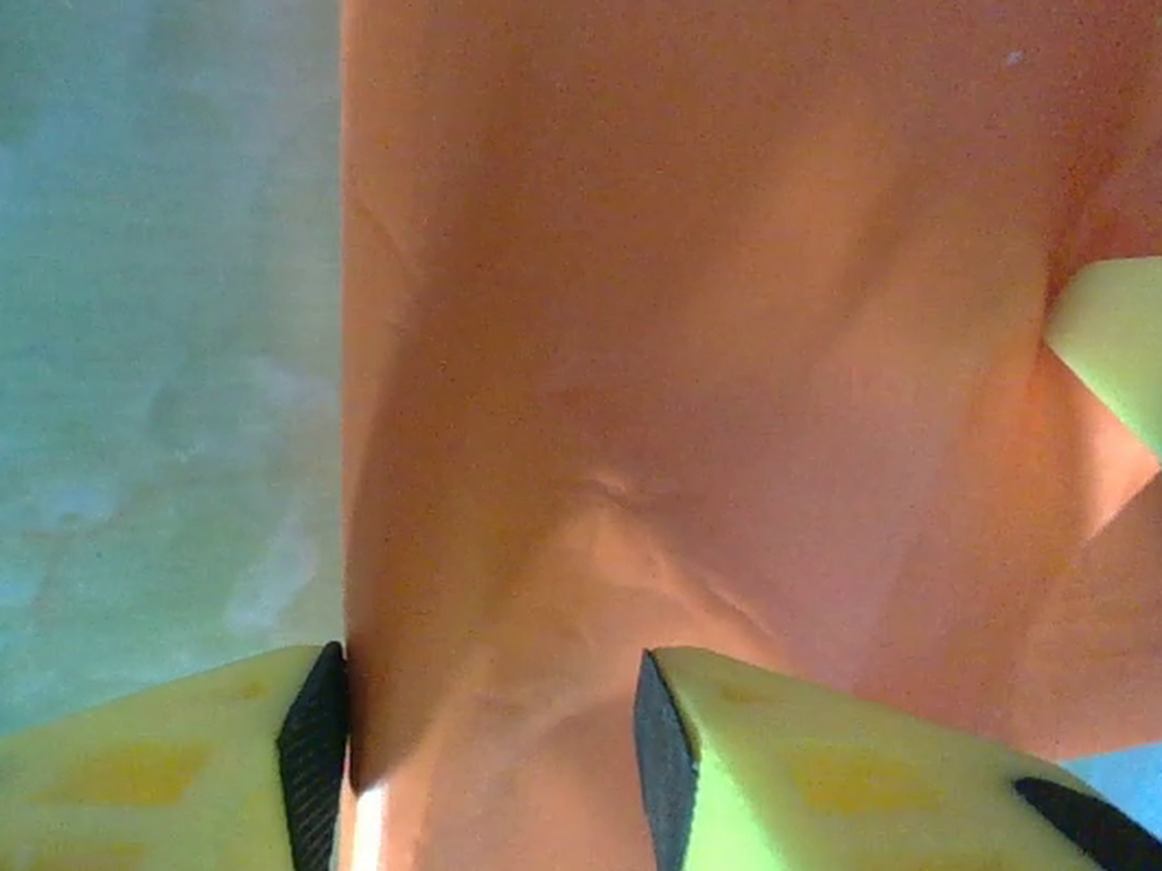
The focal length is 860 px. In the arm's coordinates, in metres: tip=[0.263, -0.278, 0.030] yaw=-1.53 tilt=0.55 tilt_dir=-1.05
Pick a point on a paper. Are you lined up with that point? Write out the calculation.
Paper: at (701, 283)
Going straight down, the gripper lands at: (429, 569)
Gap right in the picture ≈ 0.038 m
Gap up in the picture ≈ 0.034 m
Picture right, in the arm's axes = (cos(yaw), sin(yaw)) = (cos(-1.53), sin(-1.53)) = (0.041, -0.999)
Picture up, in the arm's axes = (-sin(yaw), cos(yaw)) = (0.999, 0.041)
Move = gap right × picture right + gap up × picture up = 0.038 × (0.041, -0.999) + 0.034 × (0.999, 0.041) = (0.036, -0.037) m
Target = tip + move = (0.263, -0.278) + (0.036, -0.037) = (0.299, -0.315) m
Distance to move = √(0.036² + (-0.037)²) = 0.052 m
Lined up (within 0.02 m)? 0.052 ≥ 0.02, so no
